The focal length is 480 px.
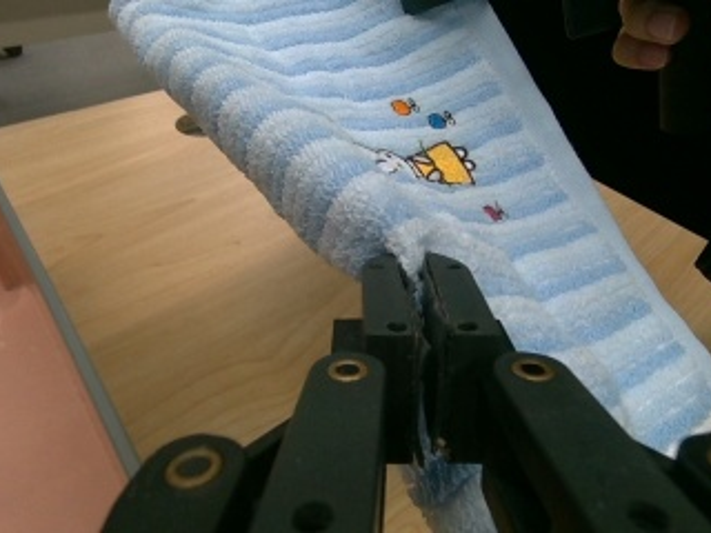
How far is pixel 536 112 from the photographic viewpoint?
20.2cm

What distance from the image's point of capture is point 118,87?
1.676 m

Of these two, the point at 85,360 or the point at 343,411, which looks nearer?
the point at 343,411

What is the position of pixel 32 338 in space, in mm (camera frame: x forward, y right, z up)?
(270, -181, -40)

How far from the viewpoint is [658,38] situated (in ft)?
0.646

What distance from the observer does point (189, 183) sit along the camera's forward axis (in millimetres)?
392

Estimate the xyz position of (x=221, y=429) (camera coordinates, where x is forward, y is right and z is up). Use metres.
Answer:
(0.248, -0.069, -0.084)

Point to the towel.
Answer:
(467,167)

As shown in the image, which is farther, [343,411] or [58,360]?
[58,360]

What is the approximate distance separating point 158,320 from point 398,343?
250 millimetres

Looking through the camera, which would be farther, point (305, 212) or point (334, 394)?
point (305, 212)

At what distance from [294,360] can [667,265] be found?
294mm

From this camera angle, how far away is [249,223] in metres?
0.363

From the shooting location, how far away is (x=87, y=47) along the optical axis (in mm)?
1880

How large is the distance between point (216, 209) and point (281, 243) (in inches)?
2.44

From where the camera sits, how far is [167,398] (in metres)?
0.258

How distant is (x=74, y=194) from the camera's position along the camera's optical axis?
1.218ft

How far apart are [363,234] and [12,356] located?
0.242 meters
